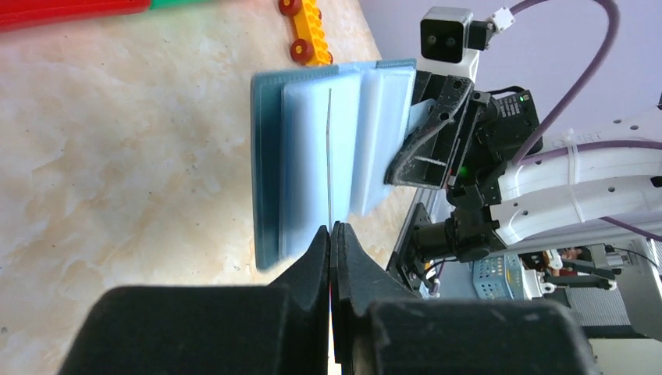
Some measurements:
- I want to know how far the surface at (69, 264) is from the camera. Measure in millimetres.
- Approximately 183 mm.
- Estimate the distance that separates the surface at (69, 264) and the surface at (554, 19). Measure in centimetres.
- Close to 79.6 cm.
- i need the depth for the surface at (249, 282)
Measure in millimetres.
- That's 283 mm.
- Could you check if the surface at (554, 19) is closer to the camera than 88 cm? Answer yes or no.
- yes
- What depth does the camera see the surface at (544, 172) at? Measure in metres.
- Roughly 0.387 m from the viewpoint.
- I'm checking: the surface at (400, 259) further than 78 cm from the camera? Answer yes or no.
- no
